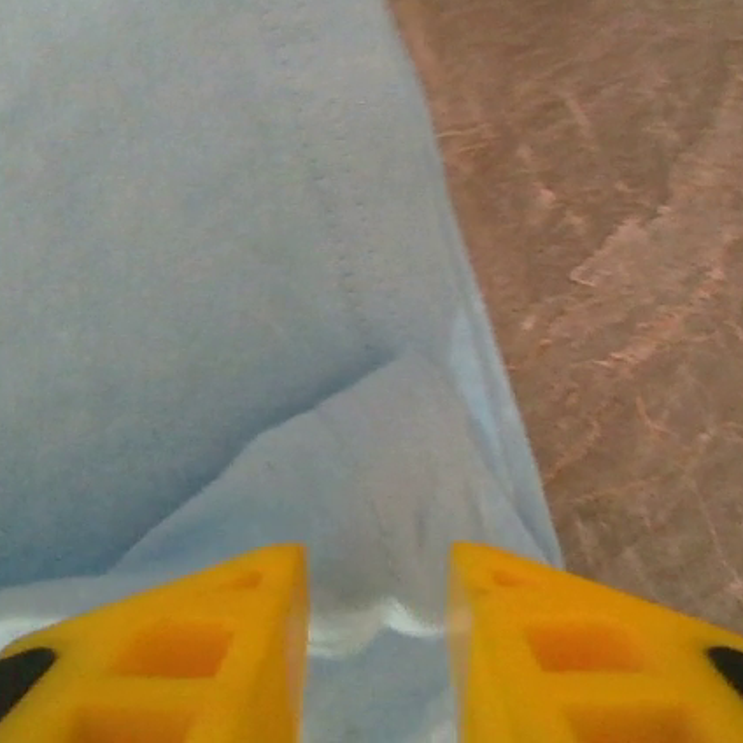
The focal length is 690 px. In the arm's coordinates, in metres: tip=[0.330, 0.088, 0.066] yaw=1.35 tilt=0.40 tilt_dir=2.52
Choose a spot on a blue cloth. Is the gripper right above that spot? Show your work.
Blue cloth: at (149, 323)
Where the gripper would land: (342, 472)
Offset right in the image ≈ -0.037 m
Offset up in the image ≈ 0.030 m
Image right, in the arm's axes = (cos(yaw), sin(yaw)) = (cos(1.35), sin(1.35)) = (0.219, 0.976)
Image up, in the arm's axes = (-sin(yaw), cos(yaw)) = (-0.976, 0.219)
Move = offset right · image right + offset up · image up = -0.037 · (0.219, 0.976) + 0.030 · (-0.976, 0.219) = (-0.037, -0.030) m
New position = tip + move = (0.330, 0.088) + (-0.037, -0.030) = (0.293, 0.058) m
Length of the move = √((-0.037)² + (-0.030)²) = 0.048 m
Lined up (within 0.02 m)? 0.048 ≥ 0.02, so no
